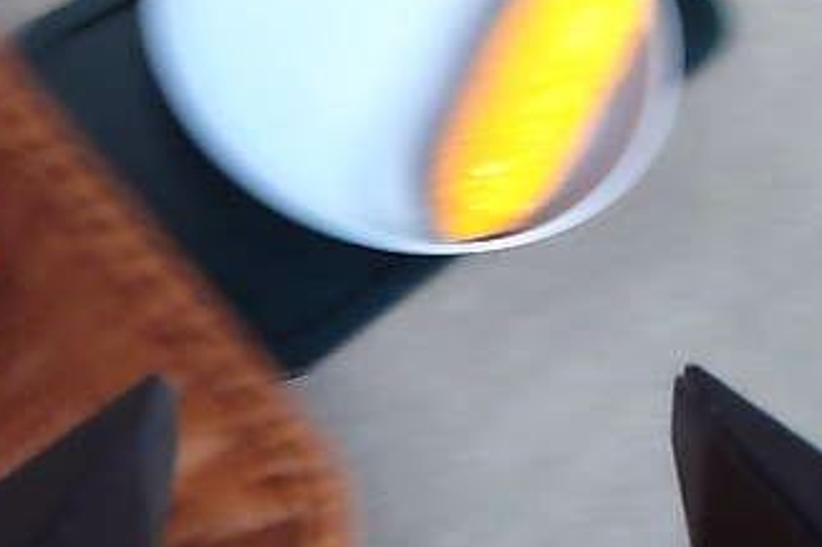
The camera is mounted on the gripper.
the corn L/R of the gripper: right
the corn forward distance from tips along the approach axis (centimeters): 29.5
